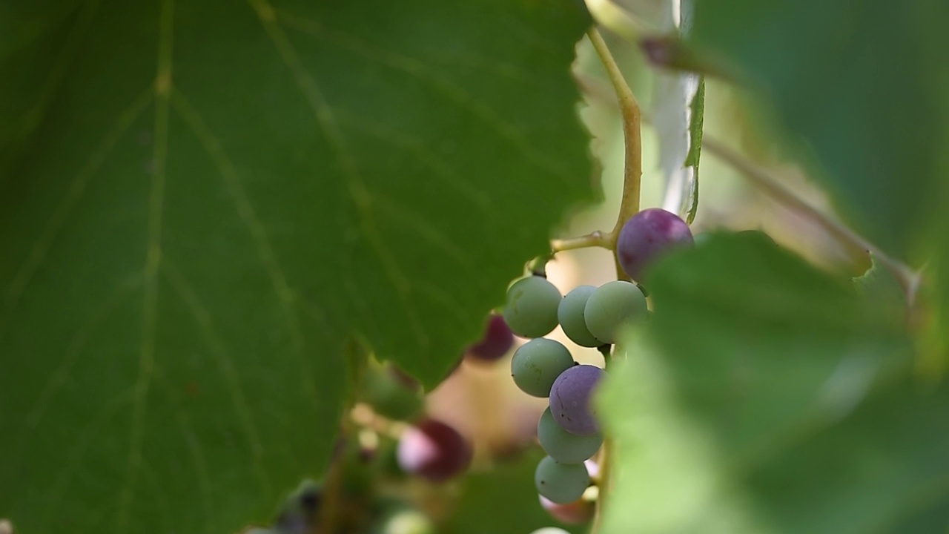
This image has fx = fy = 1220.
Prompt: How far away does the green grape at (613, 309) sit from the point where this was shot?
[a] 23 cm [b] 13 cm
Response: a

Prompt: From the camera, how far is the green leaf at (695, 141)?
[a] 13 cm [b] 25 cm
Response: b

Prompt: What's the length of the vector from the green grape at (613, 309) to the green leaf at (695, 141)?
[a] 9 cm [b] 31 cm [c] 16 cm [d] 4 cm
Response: d

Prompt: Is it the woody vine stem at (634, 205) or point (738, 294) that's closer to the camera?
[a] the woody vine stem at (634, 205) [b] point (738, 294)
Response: b

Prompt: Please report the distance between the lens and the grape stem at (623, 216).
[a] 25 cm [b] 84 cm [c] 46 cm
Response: a

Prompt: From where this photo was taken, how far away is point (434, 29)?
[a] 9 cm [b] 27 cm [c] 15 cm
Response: b

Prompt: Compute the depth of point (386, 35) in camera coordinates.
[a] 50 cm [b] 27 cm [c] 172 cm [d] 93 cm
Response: b

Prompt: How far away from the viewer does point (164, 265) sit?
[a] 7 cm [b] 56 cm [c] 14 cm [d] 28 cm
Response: d

